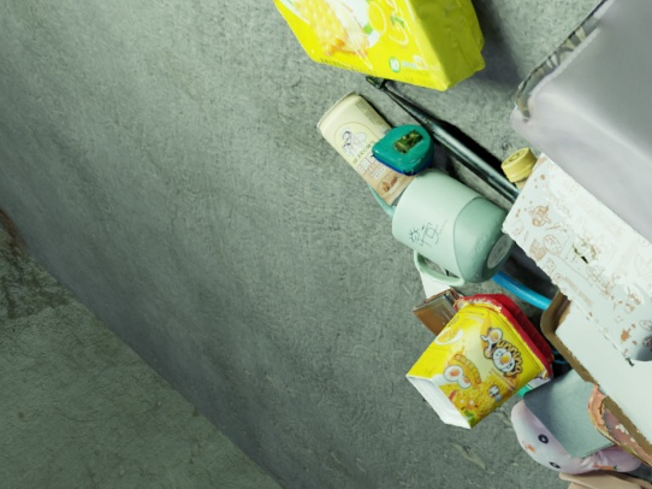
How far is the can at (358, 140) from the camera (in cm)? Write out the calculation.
Opposite edges: (332, 106), (407, 186)
Actual span ≈ 11.5 cm
Apparent span = √((407 − 332)² + (186 − 106)²) = 110 px
Focal length ≈ 1100 px
Depth = focal length × actual span ÷ apparent span = 1100 × 11.5 ÷ 110 = 115.0 cm
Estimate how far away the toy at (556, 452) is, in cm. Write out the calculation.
Opposite edges: (511, 409), (637, 469)
Actual span ≈ 16.6 cm
Apparent span = √((637 − 511)² + (469 − 409)²) = 140 px
Depth = focal length × actual span ÷ apparent span = 1100 × 16.6 ÷ 140 = 130.4 cm
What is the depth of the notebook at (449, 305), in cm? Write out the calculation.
Opposite edges: (428, 276), (559, 369)
Actual span ≈ 19.7 cm
Apparent span = √((559 − 428)² + (369 − 276)²) = 161 px
Depth = focal length × actual span ÷ apparent span = 1100 × 19.7 ÷ 161 = 134.6 cm
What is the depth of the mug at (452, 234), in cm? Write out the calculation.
Opposite edges: (398, 198), (503, 263)
Actual span ≈ 12.6 cm
Apparent span = √((503 − 398)² + (263 − 198)²) = 123 px
Depth = focal length × actual span ÷ apparent span = 1100 × 12.6 ÷ 123 = 112.7 cm
